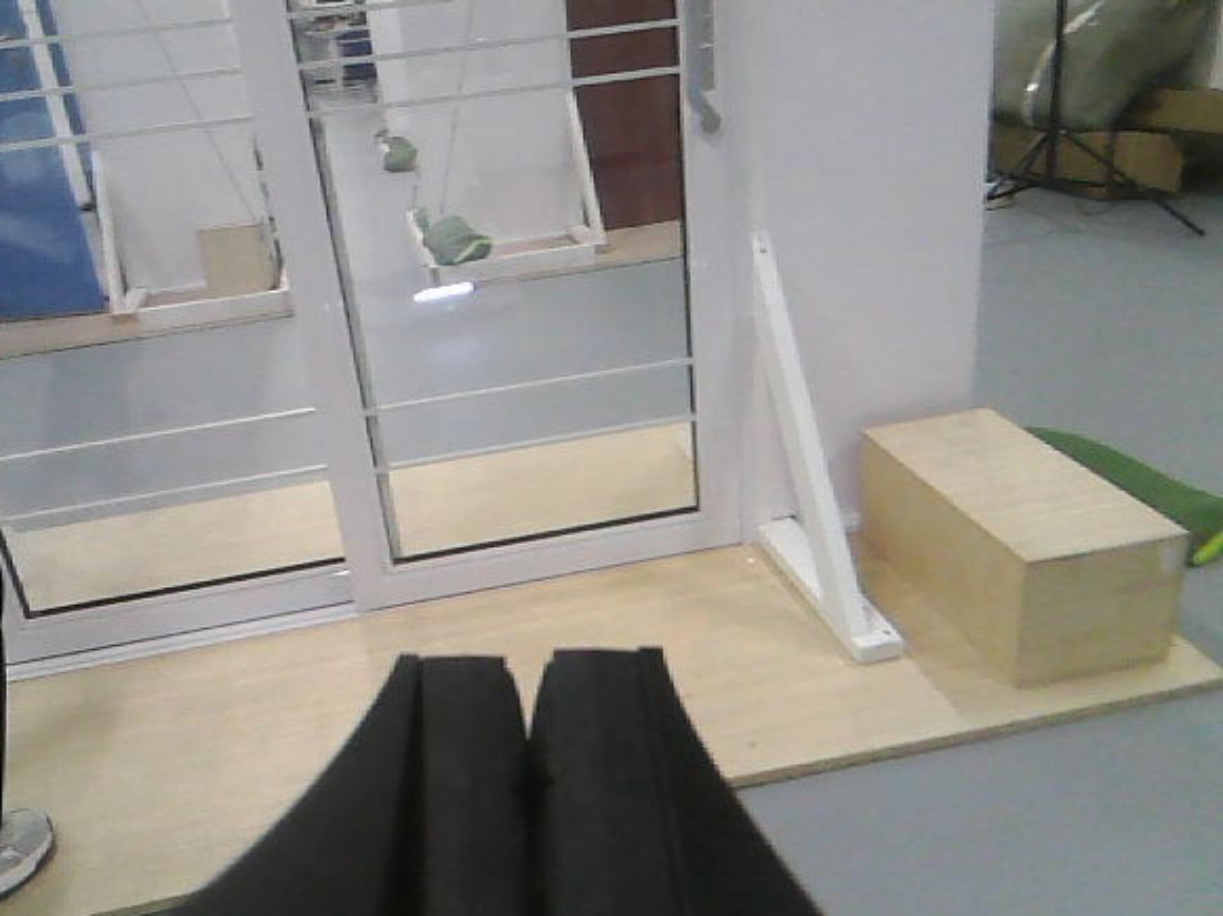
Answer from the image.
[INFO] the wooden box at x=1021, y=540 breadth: 0.32 metres.
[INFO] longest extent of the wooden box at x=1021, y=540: 0.55 metres.
